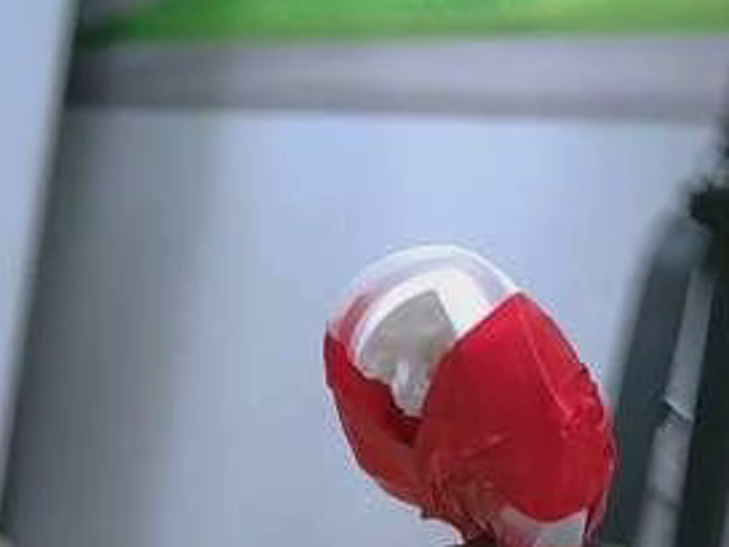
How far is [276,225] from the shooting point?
122.2cm

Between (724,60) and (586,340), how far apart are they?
28.2 cm

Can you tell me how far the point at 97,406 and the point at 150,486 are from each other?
142mm

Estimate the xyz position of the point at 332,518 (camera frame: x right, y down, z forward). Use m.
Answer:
(-0.034, 0.266, 1.127)

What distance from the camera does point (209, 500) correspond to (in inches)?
48.91

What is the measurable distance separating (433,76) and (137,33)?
47.8 cm

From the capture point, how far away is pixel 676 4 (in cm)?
94.9

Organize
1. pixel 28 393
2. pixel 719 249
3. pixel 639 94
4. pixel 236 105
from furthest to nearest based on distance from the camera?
pixel 28 393 > pixel 236 105 > pixel 639 94 > pixel 719 249

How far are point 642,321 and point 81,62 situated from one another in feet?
3.335

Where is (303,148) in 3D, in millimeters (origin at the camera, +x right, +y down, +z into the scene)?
(-67, -141, 1210)

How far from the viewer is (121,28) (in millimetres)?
1422

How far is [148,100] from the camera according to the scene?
1.379 m

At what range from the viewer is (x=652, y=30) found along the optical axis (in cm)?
96.1

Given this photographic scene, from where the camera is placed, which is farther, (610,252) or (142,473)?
(142,473)

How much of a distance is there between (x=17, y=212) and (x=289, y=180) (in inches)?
11.85

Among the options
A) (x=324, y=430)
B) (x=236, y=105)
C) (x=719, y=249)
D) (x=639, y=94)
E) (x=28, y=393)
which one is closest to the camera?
(x=719, y=249)

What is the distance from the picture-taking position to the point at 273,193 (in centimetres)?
123.0

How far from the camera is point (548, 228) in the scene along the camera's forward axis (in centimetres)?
100.5

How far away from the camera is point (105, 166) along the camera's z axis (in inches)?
55.69

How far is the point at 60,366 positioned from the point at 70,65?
1.339 feet

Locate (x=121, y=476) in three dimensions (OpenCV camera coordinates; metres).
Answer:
(-0.302, 0.256, 1.339)

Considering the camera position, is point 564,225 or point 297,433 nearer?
point 564,225

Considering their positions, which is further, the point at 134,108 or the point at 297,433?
the point at 134,108
